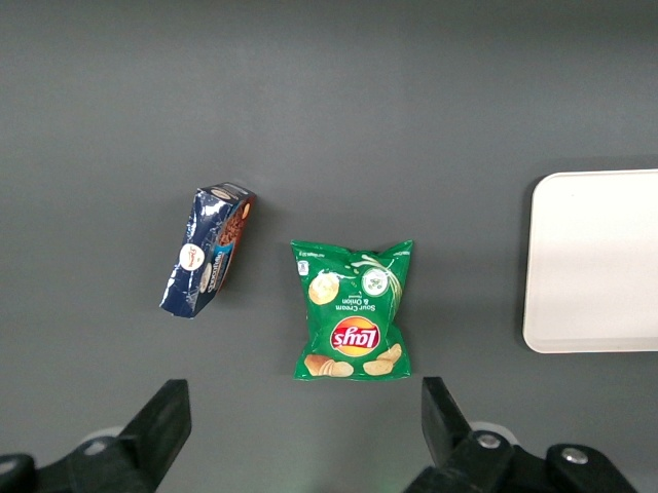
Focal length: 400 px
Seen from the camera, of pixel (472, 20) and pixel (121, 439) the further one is pixel (472, 20).
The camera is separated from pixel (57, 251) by 22 inches.
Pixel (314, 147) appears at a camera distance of 21 inches.
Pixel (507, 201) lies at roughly 21 inches from the camera.
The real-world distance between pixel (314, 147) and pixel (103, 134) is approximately 11 inches.
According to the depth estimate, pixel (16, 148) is 21 inches from the camera.
